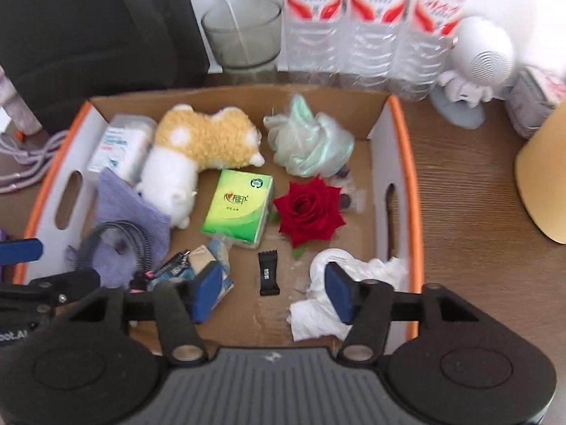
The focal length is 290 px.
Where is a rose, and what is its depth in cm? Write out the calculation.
Pixel: (309, 211)
Endpoints: (280, 218), (339, 204)
Size in the image = √((339 − 280)² + (218 − 204)²) = 61 px
True size ≈ 5.0 cm
Depth = focal length × true size / size in the image = 290 × 5.0 / 61 = 23.8 cm
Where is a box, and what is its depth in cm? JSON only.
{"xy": [404, 168], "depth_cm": 20.4}
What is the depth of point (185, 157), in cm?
25.1
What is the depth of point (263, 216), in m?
0.248
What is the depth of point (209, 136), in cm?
25.1
